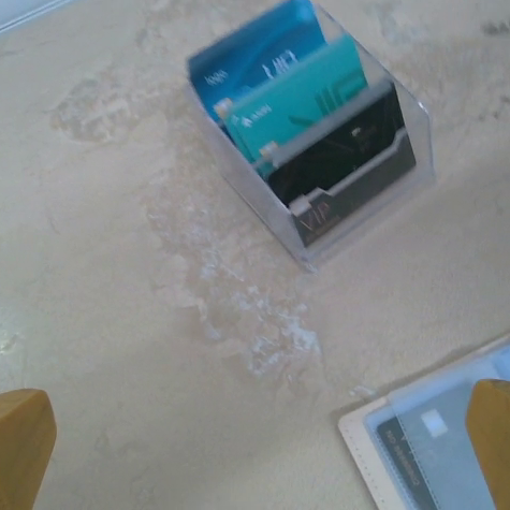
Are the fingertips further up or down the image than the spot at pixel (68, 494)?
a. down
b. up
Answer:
b
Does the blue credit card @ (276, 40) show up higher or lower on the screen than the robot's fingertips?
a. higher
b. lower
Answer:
a
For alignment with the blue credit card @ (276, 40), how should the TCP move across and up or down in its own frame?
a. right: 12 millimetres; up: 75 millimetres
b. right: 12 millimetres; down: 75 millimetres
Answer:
a
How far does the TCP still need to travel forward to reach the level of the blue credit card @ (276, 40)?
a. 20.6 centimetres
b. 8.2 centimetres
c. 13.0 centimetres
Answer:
a
